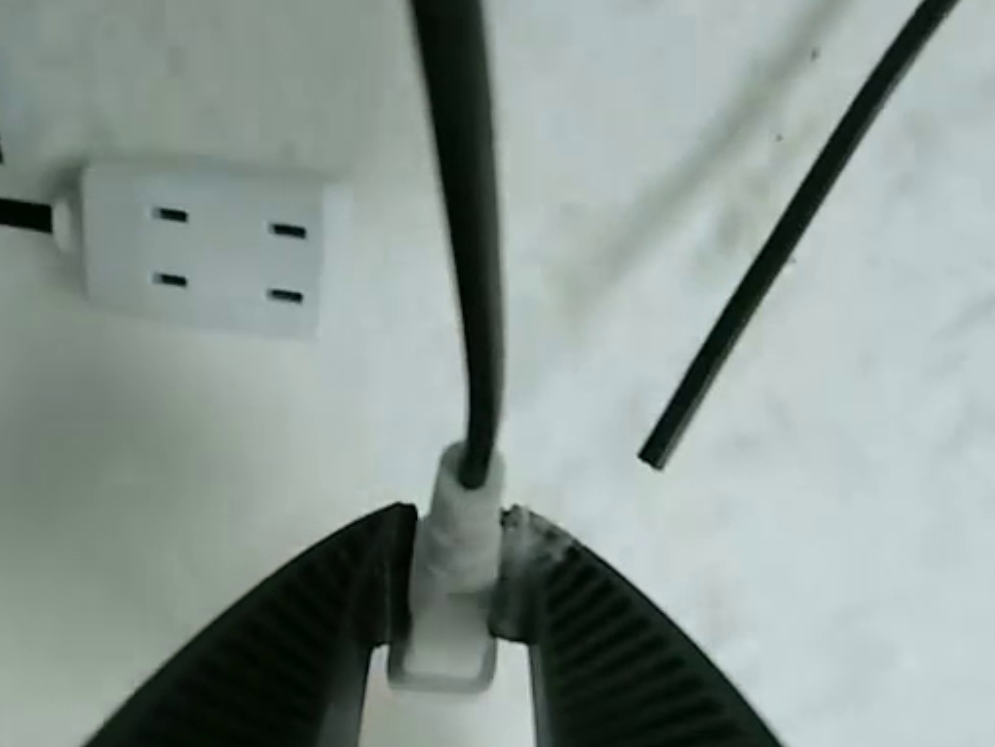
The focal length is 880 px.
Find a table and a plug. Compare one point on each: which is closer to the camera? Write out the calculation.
Table: at (947, 541), depth ≈ 20.2 cm
Plug: at (443, 627), depth ≈ 12.4 cm
Comparison: 12.4 < 20.2
Answer: plug
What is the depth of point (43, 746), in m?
0.225
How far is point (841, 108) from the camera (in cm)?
17.1
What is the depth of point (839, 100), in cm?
17.0
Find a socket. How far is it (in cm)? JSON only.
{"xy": [207, 246], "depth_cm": 18.1}
